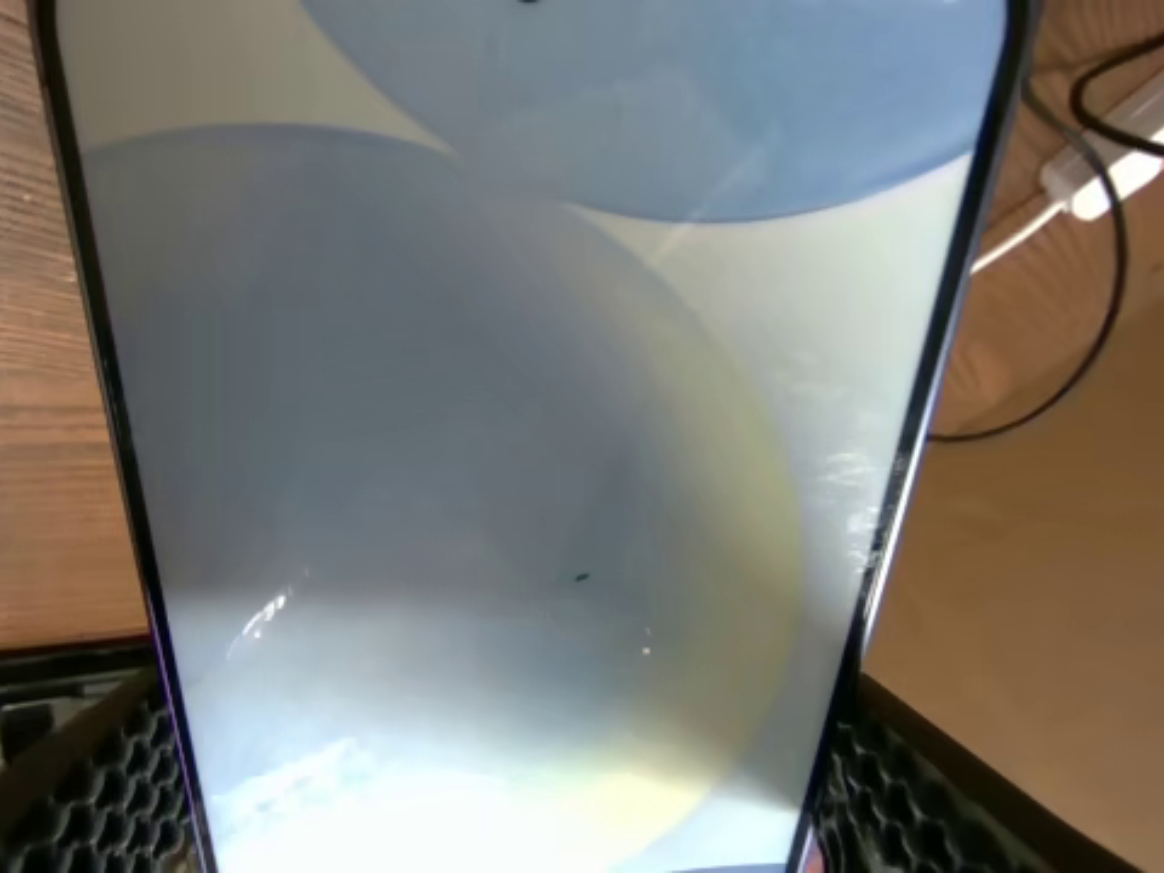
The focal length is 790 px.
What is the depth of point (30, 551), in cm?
32.8
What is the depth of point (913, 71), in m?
0.060
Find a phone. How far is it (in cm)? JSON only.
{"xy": [522, 250], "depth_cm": 6.6}
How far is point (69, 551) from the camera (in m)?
0.340
